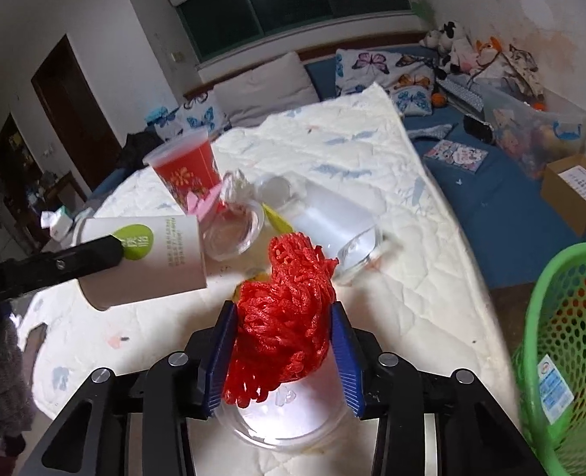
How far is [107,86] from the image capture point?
161.7cm

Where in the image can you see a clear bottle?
(336, 225)

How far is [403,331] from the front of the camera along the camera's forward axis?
0.534 feet

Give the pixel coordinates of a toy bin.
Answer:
[536, 133]

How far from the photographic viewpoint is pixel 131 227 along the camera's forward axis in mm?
143

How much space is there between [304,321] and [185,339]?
0.150m

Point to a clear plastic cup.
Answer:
[288,412]

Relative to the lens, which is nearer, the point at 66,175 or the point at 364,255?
the point at 364,255

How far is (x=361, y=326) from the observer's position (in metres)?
0.177

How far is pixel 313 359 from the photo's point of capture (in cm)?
11.0

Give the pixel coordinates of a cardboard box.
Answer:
(582, 191)

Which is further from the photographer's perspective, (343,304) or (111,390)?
(343,304)

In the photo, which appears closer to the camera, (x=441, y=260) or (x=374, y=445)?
(x=374, y=445)

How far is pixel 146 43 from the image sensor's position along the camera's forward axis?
1.409m

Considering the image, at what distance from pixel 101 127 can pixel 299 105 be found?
2010mm

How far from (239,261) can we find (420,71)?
5.113 feet

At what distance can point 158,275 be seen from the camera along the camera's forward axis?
5.76 inches

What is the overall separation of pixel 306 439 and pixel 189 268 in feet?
0.424

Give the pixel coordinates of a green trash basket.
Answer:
(575, 352)

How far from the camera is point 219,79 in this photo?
1.965 m

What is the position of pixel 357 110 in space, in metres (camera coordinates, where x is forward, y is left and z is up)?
(0.471, -0.129, 0.249)

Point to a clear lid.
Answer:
[234,233]

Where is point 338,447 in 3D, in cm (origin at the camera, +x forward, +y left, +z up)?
(11.9, -2.8, -12.2)
